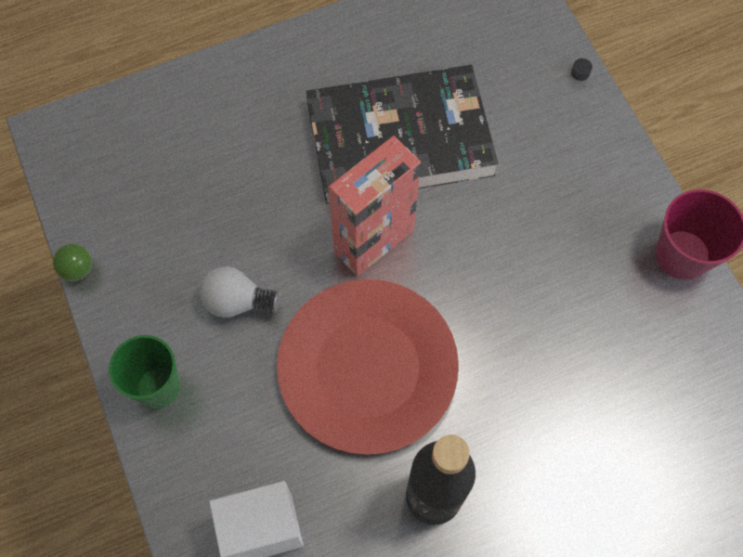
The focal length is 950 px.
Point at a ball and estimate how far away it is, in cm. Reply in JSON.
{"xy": [71, 262], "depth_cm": 105.9}
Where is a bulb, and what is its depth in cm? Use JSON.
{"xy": [234, 293], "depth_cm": 103.4}
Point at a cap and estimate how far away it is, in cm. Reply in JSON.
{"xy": [581, 69], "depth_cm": 118.3}
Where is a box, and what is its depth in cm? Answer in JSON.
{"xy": [374, 205], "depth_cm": 96.2}
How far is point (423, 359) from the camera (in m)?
1.053
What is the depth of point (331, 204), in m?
0.987
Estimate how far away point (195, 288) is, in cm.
109.1
